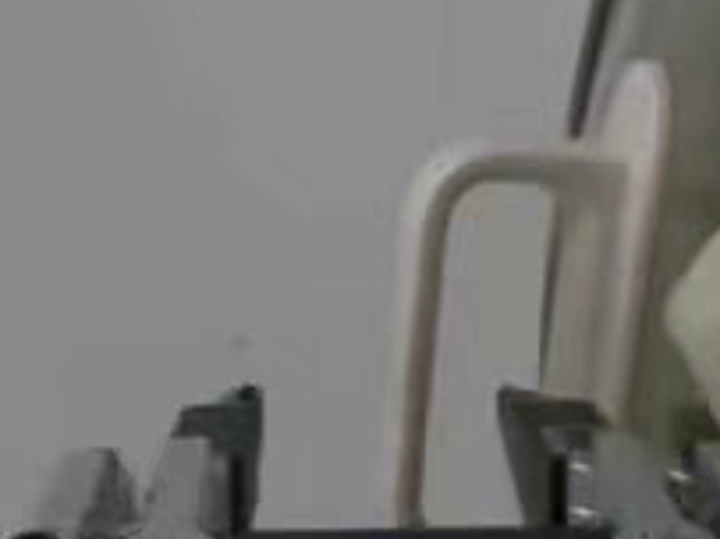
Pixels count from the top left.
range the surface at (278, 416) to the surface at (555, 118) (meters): 0.191
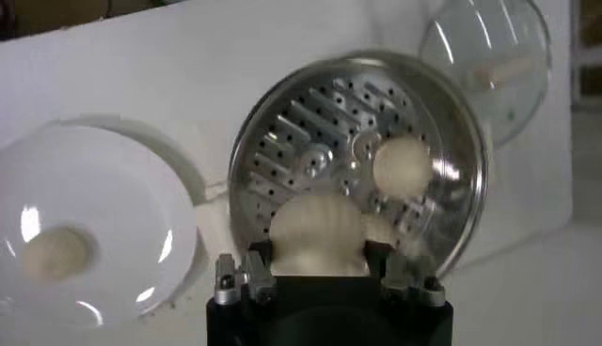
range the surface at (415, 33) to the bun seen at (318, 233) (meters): 0.451
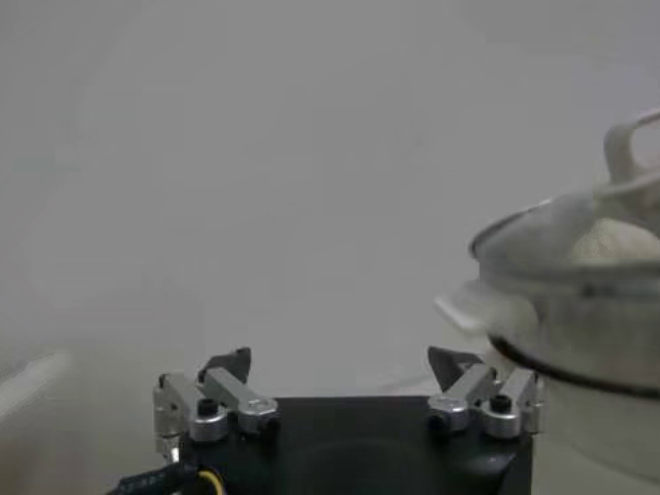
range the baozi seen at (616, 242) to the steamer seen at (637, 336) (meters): 0.178
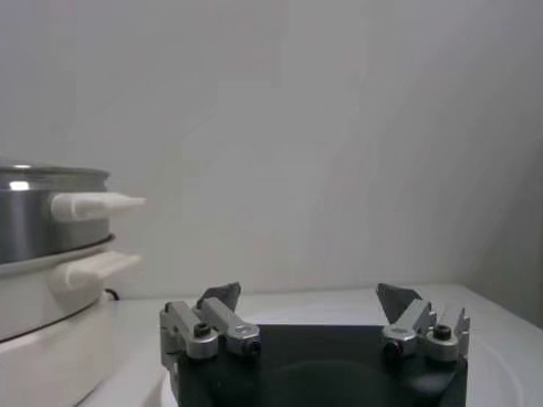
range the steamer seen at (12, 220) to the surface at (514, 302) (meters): 0.824
